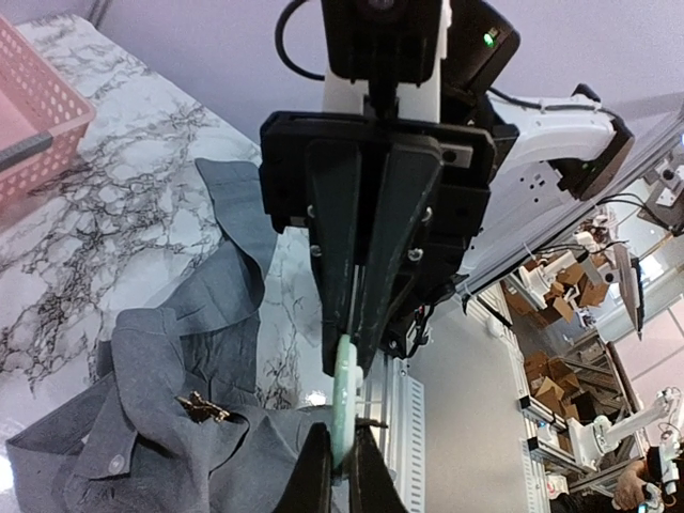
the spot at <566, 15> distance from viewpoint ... 44.3cm
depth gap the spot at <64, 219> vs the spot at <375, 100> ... 15.2cm
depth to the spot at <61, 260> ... 26.4cm
